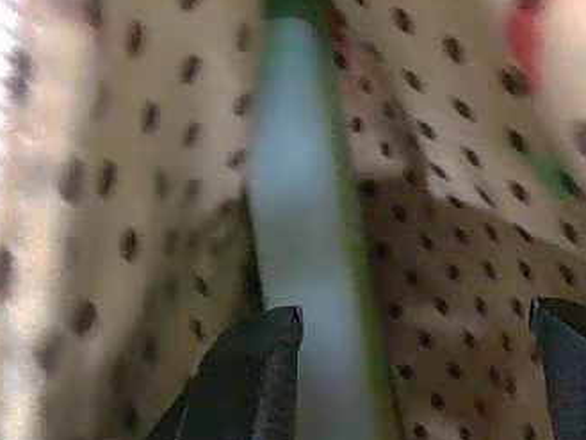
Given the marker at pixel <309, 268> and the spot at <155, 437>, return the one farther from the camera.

the marker at pixel <309, 268>

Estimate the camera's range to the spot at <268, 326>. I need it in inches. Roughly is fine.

~3 inches

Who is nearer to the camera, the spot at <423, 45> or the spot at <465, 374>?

the spot at <423, 45>

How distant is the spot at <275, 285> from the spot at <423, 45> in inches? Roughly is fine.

~2 inches

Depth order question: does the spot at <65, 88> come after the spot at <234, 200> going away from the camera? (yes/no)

no

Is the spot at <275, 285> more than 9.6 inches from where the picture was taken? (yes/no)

no

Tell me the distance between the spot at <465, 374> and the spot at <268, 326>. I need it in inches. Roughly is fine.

~3 inches

